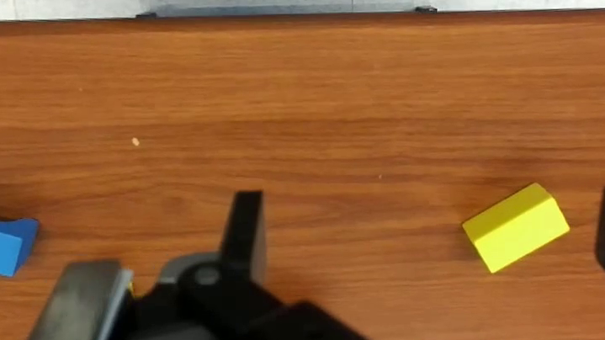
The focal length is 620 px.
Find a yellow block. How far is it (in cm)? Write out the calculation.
Position in the image: (522, 222)
Opposite edges: (476, 249), (556, 204)
Size in the image = sqrt((556 - 476)^2 + (249 - 204)^2) = 92 px
Actual size ≈ 6.1 cm
Depth = focal length * actual size / size in the image = 620 * 6.1 / 92 = 41.1 cm
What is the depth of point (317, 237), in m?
0.437
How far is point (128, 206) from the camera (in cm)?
42.3
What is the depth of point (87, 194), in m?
0.418
